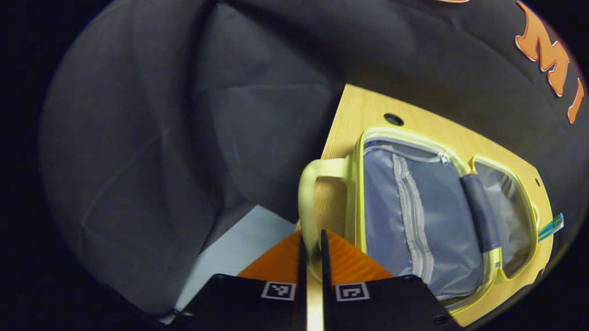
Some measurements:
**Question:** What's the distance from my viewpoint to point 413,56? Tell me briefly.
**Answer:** From where the picture was taken, point 413,56 is about 13 inches away.

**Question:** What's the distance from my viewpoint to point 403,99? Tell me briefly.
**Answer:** From where the picture was taken, point 403,99 is about 18 inches away.

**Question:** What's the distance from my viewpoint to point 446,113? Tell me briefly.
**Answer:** From where the picture was taken, point 446,113 is about 17 inches away.

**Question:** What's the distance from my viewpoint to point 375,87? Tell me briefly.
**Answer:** From where the picture was taken, point 375,87 is about 18 inches away.

